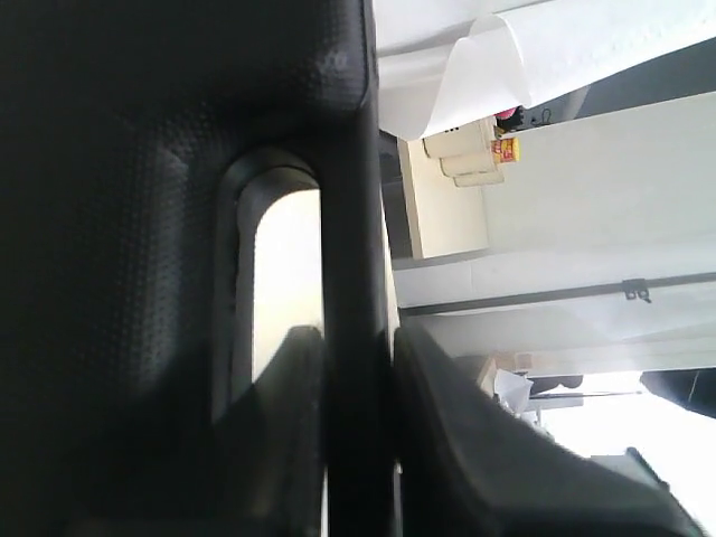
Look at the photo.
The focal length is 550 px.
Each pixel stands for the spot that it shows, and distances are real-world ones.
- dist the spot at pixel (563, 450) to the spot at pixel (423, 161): 4 feet
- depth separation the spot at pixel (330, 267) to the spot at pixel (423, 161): 4 feet
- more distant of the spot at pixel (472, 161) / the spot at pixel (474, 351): The spot at pixel (474, 351)
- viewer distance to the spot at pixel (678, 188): 6 feet
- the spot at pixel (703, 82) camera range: 7 feet
